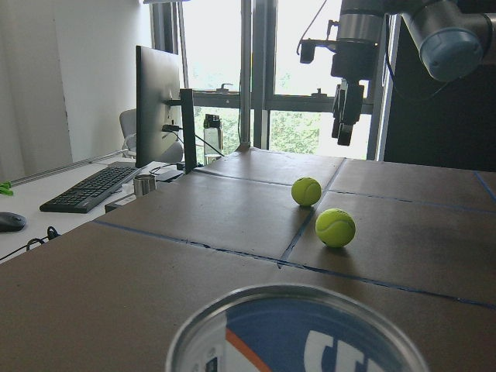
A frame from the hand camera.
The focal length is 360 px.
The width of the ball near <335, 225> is 0.066 m.
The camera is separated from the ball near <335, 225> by 0.604 m.
